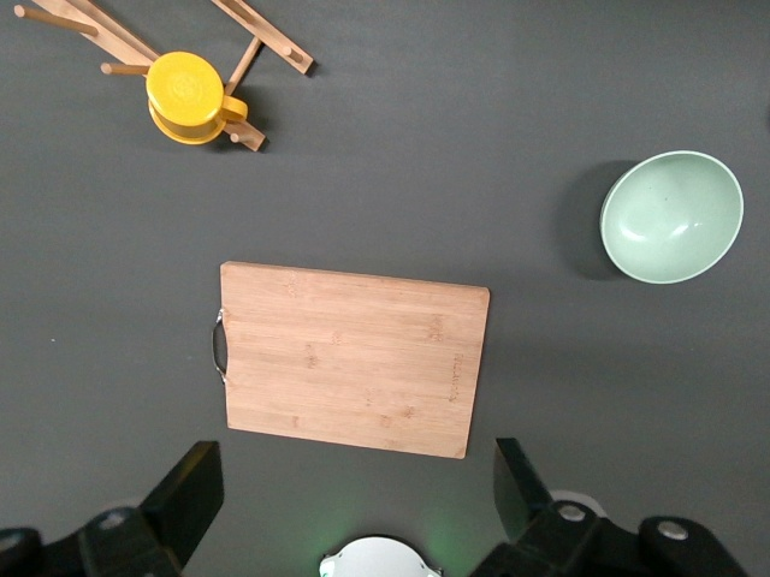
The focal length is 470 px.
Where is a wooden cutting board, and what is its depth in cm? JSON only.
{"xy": [349, 360], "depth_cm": 59.9}
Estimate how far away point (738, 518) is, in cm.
62.3
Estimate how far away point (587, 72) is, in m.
0.48
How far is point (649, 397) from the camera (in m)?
0.58
